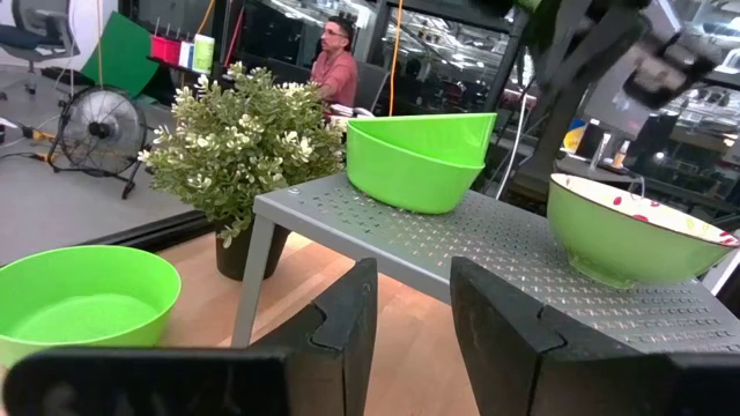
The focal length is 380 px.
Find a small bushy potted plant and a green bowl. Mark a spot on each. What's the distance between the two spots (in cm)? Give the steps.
Small bushy potted plant: pixel (252, 143), depth ~ 31.4 cm
Green bowl: pixel (633, 240), depth ~ 22.4 cm
Difference in the image plane ~ 26.9 cm
Depth difference = 31.4 - 22.4 = 9.0 cm
Total distance = sqrt(difference in the image plane**2 + depth difference**2) = sqrt(26.9**2 + 9.0**2) = 28.4 cm
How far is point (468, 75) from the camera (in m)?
2.82
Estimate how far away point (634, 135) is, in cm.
127.0
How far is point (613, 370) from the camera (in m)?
0.04
